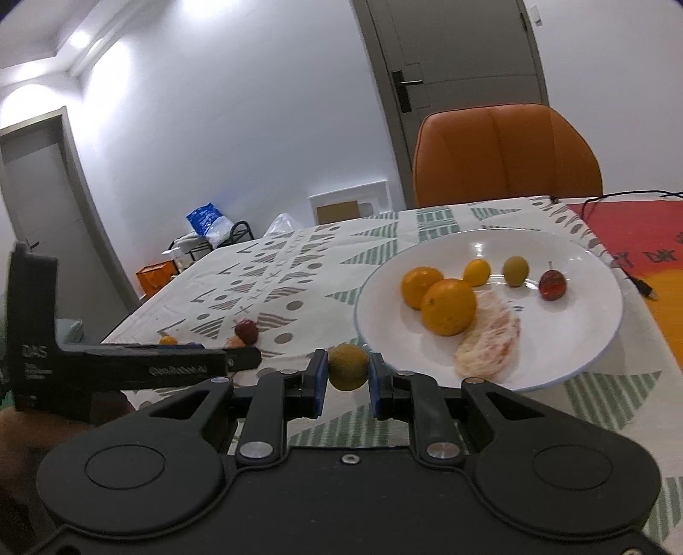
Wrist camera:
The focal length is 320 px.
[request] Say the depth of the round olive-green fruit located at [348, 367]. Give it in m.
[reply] Approximately 0.132 metres.
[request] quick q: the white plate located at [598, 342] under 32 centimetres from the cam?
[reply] Yes.
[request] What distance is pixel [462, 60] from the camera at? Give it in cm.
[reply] Approximately 123.8 centimetres.
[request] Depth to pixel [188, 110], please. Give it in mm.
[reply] Approximately 1649 millimetres.
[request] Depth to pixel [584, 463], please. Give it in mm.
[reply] Approximately 42 millimetres.
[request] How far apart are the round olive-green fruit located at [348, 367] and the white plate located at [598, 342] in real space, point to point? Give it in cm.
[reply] Approximately 14.6 centimetres.
